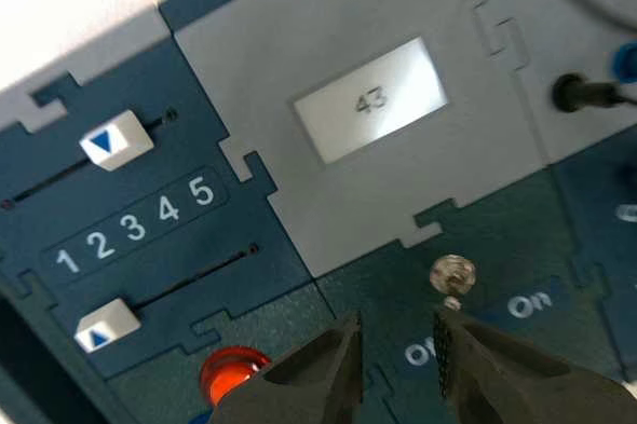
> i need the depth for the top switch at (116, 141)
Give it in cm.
The top switch at (116, 141) lies at roughly 15.0 cm from the camera.
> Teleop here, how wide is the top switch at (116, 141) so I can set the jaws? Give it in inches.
The top switch at (116, 141) measures 0.8 in across.
